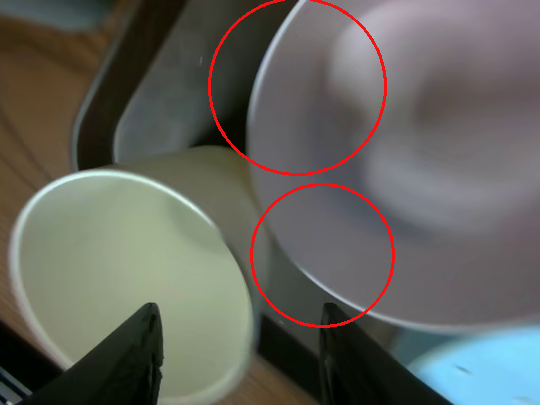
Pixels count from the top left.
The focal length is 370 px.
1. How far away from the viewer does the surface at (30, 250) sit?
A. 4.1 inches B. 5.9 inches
A.
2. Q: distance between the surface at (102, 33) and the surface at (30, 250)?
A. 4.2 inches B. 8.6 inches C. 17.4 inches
A.
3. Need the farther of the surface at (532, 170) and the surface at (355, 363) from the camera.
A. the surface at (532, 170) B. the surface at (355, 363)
A.
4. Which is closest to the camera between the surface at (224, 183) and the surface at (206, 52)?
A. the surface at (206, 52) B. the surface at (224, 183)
B.
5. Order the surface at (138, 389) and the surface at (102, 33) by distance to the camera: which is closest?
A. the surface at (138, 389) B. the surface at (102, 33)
A.
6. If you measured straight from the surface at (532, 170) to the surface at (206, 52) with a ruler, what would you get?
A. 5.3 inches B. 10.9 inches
A.
